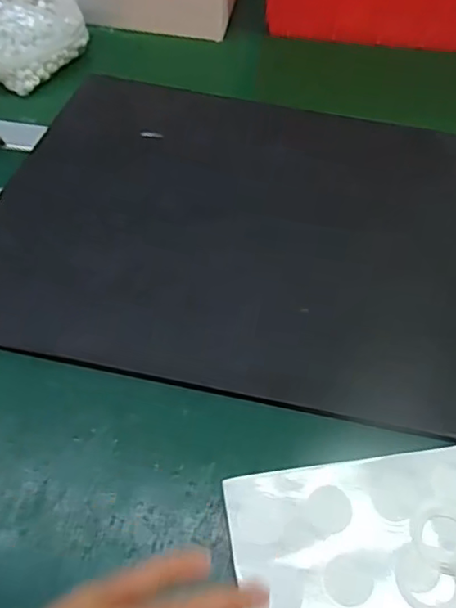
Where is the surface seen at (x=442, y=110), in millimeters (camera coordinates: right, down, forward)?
(284, -252, 763)

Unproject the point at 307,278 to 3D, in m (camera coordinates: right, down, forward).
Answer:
(0.068, -0.020, 0.481)

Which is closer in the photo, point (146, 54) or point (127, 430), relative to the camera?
point (127, 430)

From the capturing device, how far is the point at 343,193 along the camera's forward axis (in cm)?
53.9

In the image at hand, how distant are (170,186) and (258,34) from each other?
1.162 ft

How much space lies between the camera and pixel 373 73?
0.773 meters

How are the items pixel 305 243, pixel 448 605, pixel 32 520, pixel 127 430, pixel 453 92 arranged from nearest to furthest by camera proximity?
pixel 448 605 < pixel 32 520 < pixel 127 430 < pixel 305 243 < pixel 453 92

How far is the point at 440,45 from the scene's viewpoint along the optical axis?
2.328 ft

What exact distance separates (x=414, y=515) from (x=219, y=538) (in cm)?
12.3

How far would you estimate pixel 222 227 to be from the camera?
0.514 m

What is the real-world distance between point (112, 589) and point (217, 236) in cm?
31.6

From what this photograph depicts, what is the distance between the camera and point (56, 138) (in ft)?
1.894

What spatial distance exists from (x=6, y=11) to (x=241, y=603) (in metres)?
0.639

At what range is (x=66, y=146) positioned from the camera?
1.852 feet

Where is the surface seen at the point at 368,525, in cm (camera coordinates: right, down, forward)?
(8.7, 13.8, 33.7)

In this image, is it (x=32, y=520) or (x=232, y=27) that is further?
(x=232, y=27)

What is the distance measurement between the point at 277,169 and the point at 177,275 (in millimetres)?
158

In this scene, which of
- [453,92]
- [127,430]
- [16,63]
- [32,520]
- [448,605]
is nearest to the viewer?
[448,605]

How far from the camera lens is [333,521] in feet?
1.106

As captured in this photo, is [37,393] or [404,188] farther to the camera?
[404,188]

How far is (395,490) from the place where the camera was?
351mm

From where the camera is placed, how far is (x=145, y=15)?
2.345ft

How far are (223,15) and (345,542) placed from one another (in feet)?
2.004
